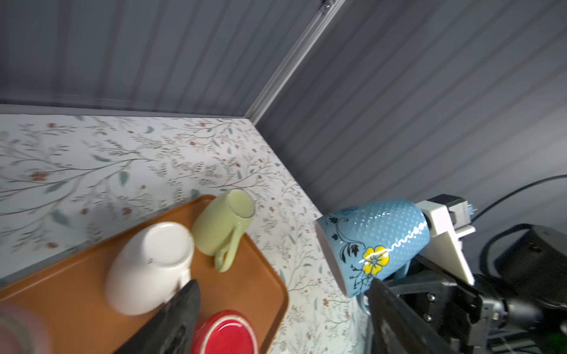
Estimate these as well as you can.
between the blue mug seen at (x=373, y=236) and the green mug seen at (x=219, y=227), the one closer to the fingertips is the blue mug.
Moving the white mug seen at (x=148, y=270) over to the blue mug seen at (x=373, y=236) requires a horizontal shift in the frame to the right.
Compared with the white mug seen at (x=148, y=270), the green mug seen at (x=219, y=227) is, in distance from the camera, farther.
